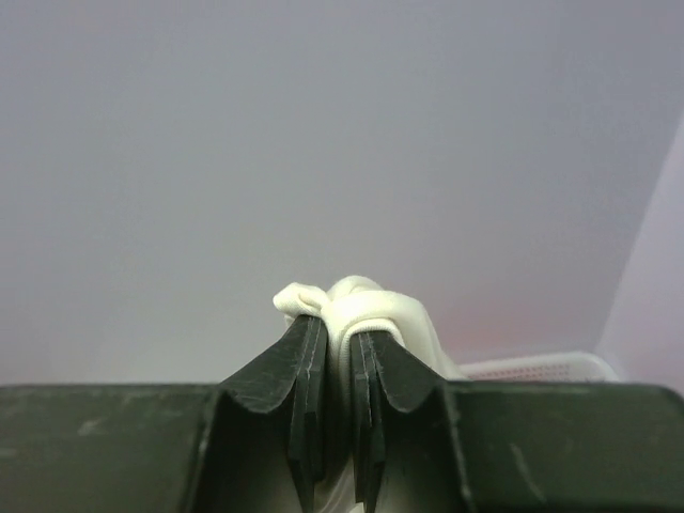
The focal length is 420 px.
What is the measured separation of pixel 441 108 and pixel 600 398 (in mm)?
412

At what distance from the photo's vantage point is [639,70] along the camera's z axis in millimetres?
396

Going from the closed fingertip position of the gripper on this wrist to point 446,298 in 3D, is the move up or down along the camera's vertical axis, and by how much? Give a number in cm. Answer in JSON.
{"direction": "down", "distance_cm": 4.2}

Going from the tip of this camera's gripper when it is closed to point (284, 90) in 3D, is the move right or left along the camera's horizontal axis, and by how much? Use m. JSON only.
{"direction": "left", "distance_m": 0.048}

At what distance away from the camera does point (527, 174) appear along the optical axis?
0.466 m

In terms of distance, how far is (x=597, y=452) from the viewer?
1.16 inches

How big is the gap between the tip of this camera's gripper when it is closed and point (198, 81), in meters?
0.311

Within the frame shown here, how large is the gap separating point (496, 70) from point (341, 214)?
0.214 meters

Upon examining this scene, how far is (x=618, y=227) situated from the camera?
527 millimetres

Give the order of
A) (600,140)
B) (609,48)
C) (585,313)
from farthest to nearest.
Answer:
(585,313), (600,140), (609,48)

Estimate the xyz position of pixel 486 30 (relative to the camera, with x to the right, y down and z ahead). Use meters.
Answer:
(0.128, -0.196, 0.363)

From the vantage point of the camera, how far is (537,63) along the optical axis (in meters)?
0.385

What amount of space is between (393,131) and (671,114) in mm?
289

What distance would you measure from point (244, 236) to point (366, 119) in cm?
19.9

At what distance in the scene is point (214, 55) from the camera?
36.0 cm

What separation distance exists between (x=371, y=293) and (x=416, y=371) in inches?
1.76

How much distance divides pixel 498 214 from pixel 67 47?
1.515ft

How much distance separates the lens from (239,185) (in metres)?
0.452

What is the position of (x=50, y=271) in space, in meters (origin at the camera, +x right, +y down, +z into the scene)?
(-0.358, 0.021, 0.516)

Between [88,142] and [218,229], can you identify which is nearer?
[88,142]

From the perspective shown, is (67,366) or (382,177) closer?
(382,177)

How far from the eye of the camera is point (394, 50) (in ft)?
1.208

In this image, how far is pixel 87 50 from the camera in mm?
352

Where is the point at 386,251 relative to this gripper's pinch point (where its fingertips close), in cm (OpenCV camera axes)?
(6.1, -2.3, 37.9)

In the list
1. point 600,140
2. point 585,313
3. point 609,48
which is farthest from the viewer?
point 585,313

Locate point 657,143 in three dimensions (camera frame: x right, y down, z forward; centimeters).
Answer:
(34.5, -12.1, 45.1)

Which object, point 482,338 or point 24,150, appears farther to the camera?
point 482,338
